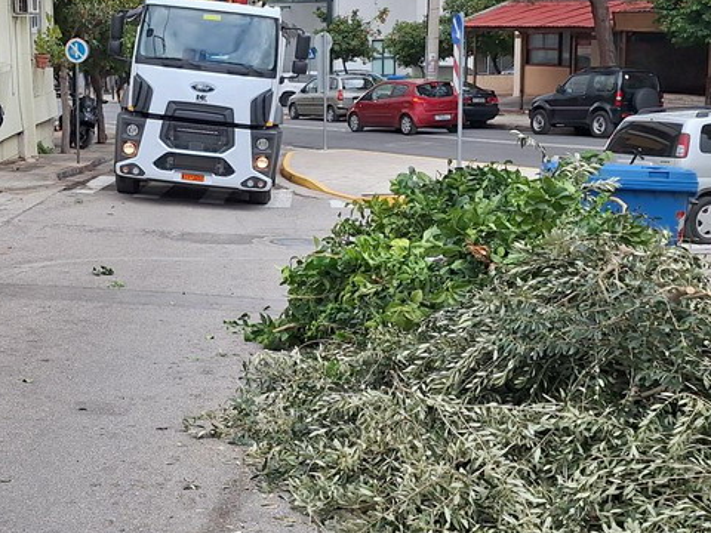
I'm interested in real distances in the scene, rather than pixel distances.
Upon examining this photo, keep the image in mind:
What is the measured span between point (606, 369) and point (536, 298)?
24.6 inches

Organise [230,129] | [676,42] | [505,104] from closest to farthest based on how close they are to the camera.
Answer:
[230,129] < [676,42] < [505,104]

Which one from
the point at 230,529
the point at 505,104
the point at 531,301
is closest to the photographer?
the point at 230,529

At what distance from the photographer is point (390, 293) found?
8.48 metres

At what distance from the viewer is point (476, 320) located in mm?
7182

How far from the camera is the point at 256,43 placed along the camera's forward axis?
1947cm

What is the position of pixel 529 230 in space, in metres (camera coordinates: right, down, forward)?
(1.11, -0.24, 8.68)

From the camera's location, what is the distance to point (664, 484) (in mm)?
5683

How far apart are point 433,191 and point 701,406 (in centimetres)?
420

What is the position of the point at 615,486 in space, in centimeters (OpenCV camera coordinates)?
(105, 90, 562)

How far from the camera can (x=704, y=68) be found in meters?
39.1

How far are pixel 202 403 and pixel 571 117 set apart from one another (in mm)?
27075

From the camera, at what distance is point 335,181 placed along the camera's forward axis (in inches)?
900

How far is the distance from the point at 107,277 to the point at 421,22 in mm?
41001

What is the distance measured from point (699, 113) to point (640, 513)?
1197 centimetres

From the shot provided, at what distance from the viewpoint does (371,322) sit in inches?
326

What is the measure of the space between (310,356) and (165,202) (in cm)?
1137

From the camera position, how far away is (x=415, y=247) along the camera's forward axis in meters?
8.75

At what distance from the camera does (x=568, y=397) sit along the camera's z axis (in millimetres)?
6394

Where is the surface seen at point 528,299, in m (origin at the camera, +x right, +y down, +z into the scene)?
(0.88, 0.17, 6.97)

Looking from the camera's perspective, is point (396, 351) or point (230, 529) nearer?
point (230, 529)

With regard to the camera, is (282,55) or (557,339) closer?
(557,339)

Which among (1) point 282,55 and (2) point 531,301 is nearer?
(2) point 531,301
